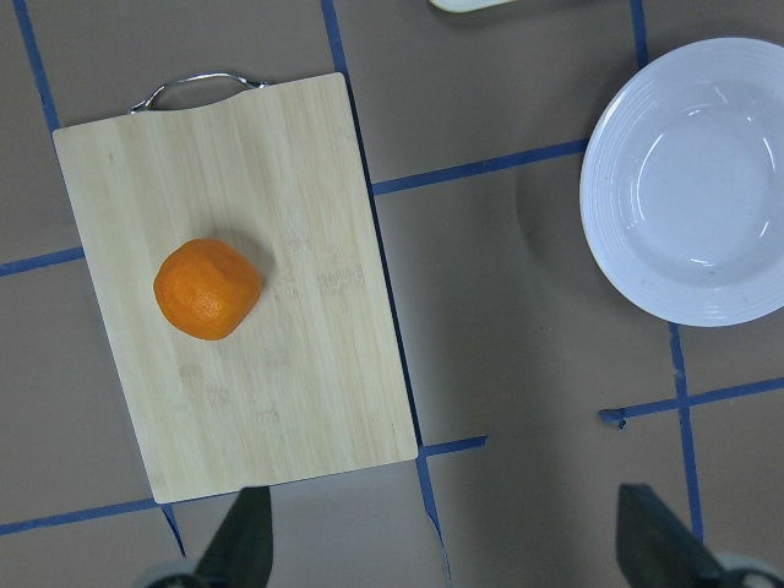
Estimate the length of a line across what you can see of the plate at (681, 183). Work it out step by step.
True size ≈ 21.3 cm
Opposite edges: (682, 48), (682, 322)
Size in pixels = 322 - 48 = 274 px
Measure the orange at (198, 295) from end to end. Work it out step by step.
True size ≈ 7.3 cm
Opposite edges: (174, 326), (236, 251)
Size in pixels = √((236 - 174)² + (326 - 251)²) = 97 px
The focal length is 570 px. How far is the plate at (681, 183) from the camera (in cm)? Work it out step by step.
Distance = focal length × true size / size in pixels = 570 × 21.3 / 274 = 44.3 cm
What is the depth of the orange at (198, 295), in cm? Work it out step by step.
Distance = focal length × true size / size in pixels = 570 × 7.3 / 97 = 42.9 cm
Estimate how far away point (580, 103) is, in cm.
46.5
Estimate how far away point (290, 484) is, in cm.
52.1
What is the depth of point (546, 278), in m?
0.490
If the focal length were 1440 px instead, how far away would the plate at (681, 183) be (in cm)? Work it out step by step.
Distance = focal length × true size / size in pixels = 1440 × 21.3 / 274 = 111.9 cm
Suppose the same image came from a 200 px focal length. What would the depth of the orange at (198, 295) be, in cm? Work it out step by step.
Distance = focal length × true size / size in pixels = 200 × 7.3 / 97 = 15.1 cm
